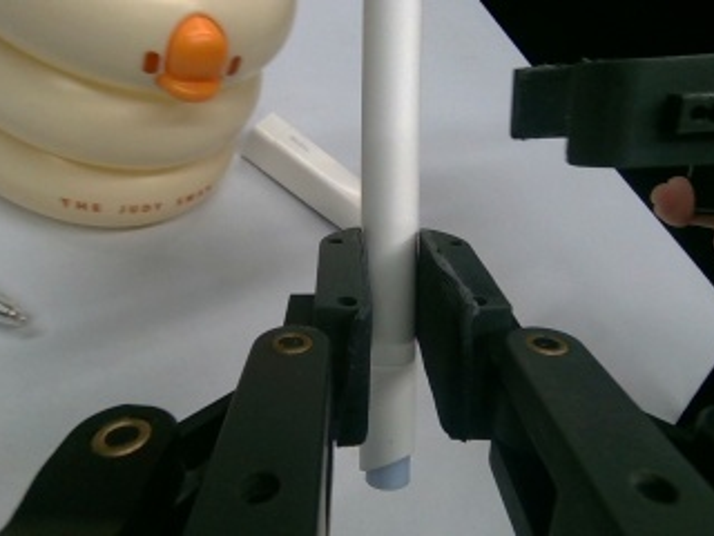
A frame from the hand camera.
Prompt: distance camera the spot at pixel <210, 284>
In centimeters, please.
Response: ~18.7 cm

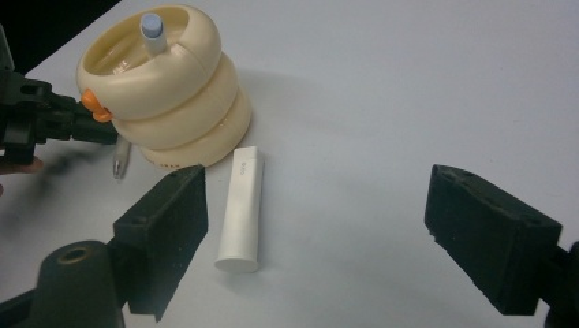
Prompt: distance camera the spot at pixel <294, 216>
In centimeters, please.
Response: ~20.4 cm

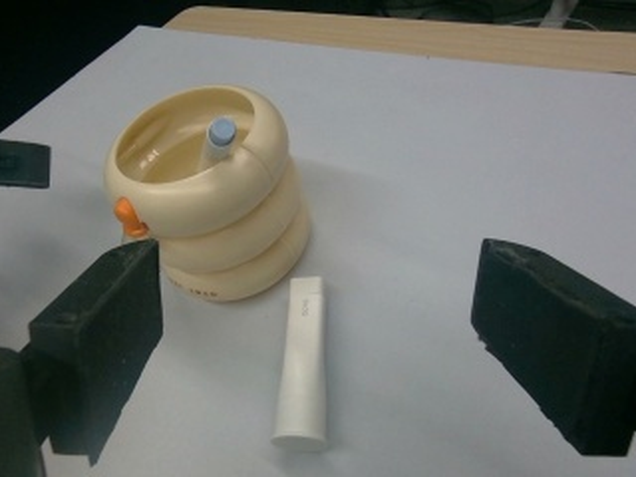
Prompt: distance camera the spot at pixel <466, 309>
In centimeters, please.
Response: ~24.1 cm

